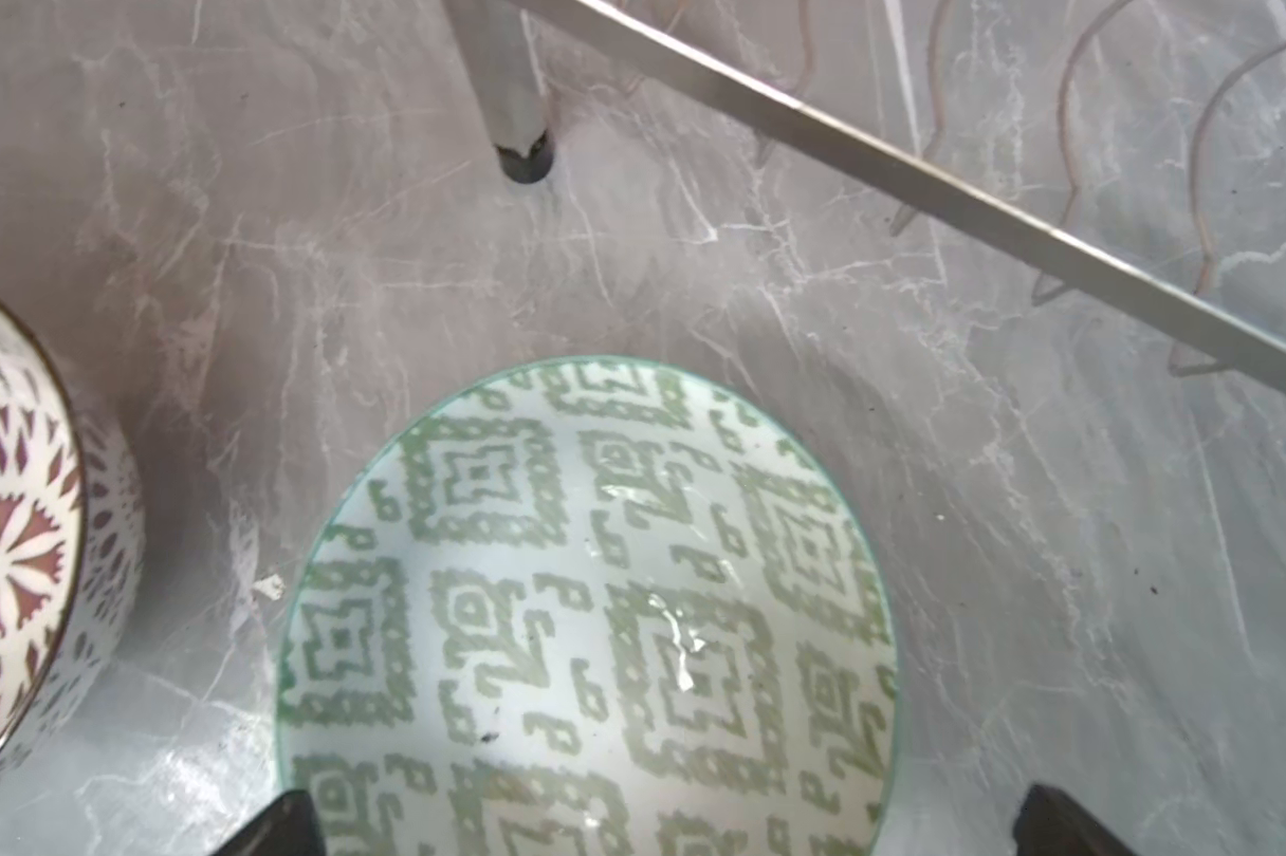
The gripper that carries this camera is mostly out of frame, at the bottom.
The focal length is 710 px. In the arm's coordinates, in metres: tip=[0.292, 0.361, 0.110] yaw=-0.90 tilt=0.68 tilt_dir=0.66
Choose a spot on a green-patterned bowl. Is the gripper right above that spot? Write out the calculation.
Green-patterned bowl: at (590, 666)
Where the gripper would land: (659, 744)
Error right in the picture ≈ -0.014 m
Error up in the picture ≈ 0.015 m
Picture right, in the arm's axes = (cos(yaw), sin(yaw)) = (cos(-0.90), sin(-0.90)) = (0.622, -0.783)
Picture up, in the arm's axes = (-sin(yaw), cos(yaw)) = (0.783, 0.622)
Move = error right * picture right + error up * picture up = -0.014 * (0.622, -0.783) + 0.015 * (0.783, 0.622) = (0.003, 0.020) m
Goal = tip + move = (0.292, 0.361) + (0.003, 0.020) = (0.295, 0.381) m
Length of the move = sqrt(0.003^2 + 0.020^2) = 0.02022 m
Lined up (within 0.02 m)? 0.02022 >= 0.02, so no
